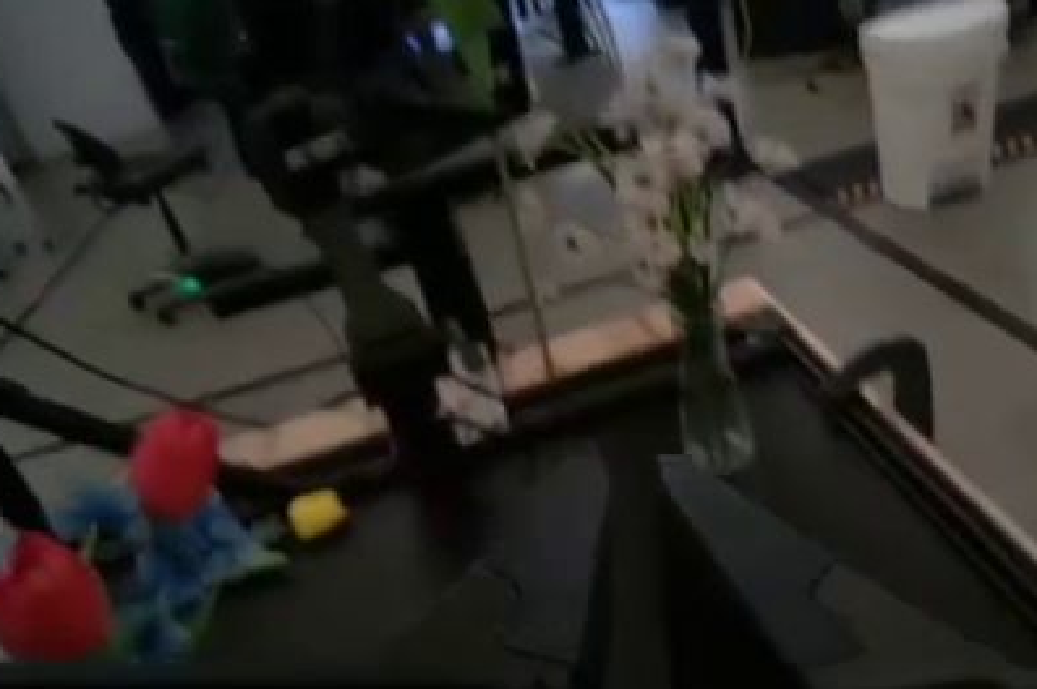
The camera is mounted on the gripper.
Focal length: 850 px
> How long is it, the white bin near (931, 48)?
2 feet
